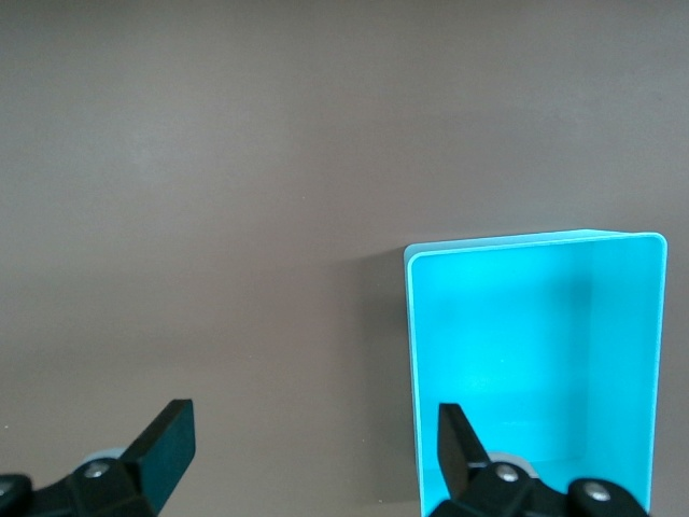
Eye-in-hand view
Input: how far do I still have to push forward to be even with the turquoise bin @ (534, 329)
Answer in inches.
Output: 13.2
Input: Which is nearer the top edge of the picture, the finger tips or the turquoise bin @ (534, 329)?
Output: the turquoise bin @ (534, 329)
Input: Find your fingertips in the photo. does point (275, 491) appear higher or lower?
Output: lower
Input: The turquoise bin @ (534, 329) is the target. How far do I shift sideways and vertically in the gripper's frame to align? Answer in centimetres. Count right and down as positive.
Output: 24.3, 6.4
